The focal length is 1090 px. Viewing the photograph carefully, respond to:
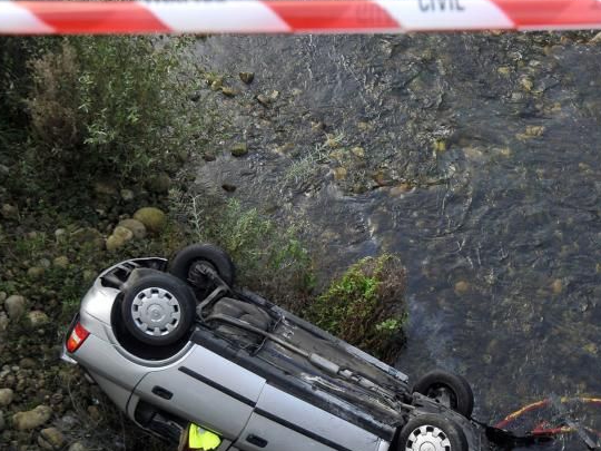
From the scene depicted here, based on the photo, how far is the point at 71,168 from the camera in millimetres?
7694

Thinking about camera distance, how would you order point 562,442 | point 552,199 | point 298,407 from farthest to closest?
point 552,199 > point 562,442 > point 298,407

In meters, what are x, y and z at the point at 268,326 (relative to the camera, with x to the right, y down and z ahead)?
(-0.18, 0.57, 6.20)

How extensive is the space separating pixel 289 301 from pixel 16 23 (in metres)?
3.96

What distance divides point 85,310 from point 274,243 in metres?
1.96

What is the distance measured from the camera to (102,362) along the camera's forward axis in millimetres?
5838

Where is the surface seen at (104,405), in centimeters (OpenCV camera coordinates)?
(-112, 103, 632)

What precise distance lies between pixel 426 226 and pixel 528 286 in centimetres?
92

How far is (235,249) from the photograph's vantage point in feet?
23.7

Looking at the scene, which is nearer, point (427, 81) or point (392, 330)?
point (392, 330)

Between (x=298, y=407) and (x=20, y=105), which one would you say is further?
(x=20, y=105)

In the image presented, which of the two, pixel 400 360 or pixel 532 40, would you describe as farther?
pixel 532 40

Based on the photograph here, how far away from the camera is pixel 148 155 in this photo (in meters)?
7.88

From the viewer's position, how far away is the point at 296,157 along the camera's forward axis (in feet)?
28.8

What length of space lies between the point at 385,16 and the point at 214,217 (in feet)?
14.1

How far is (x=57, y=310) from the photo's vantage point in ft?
22.1

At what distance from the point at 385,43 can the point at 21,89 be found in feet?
11.5

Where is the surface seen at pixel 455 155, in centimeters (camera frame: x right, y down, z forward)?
(128, -58, 893)

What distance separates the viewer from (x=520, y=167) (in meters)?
8.87

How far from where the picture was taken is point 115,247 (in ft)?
24.0

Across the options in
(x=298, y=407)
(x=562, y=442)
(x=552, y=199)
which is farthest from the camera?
(x=552, y=199)

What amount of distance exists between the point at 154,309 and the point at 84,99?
2.19m

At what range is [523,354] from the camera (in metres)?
7.61
